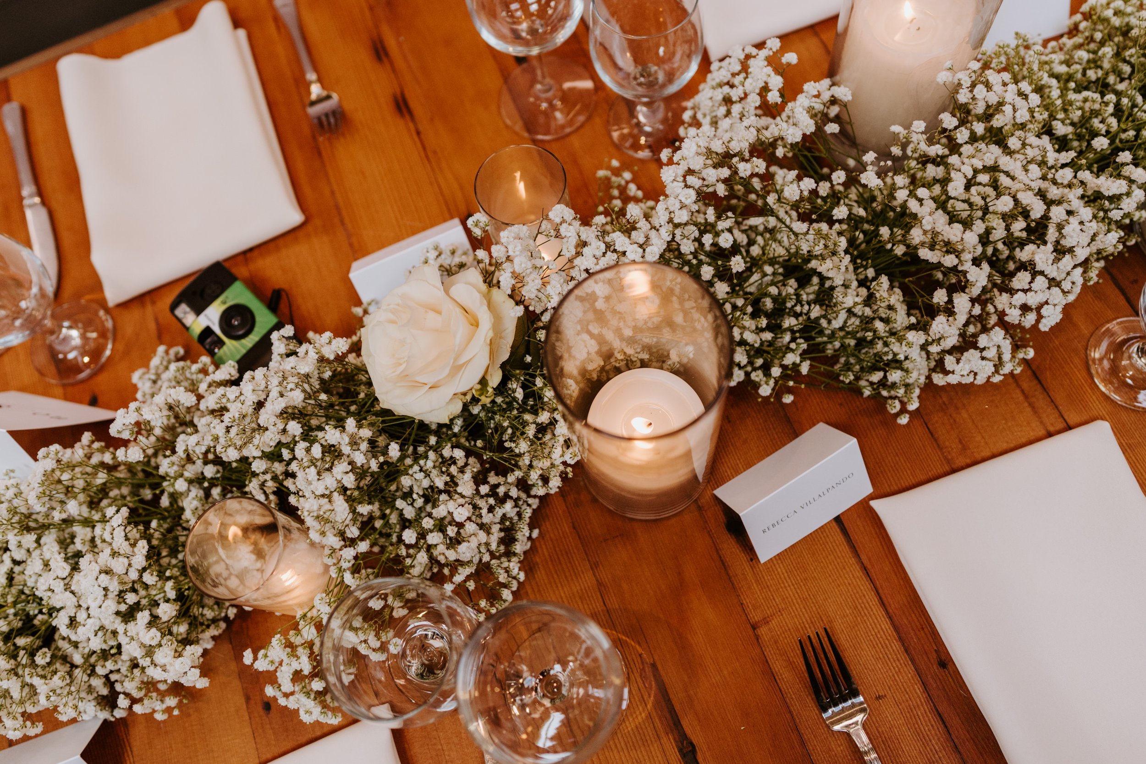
depth at the printed name card at (798, 488): 51.3 cm.
the cream rose bloom at (437, 343) distance to camera: 46.3 cm.
est. distance the printed name card at (798, 488) to the spot at (686, 560): 8.3 cm.
viewer distance to the disposable camera at (227, 319): 61.4 cm.
sensor-to-glass votive candle holder at (642, 384) distance: 50.2 cm.
depth reading for the empty wine glass at (395, 651): 50.3 cm.
estimated depth of the spot at (686, 560): 54.1 cm.
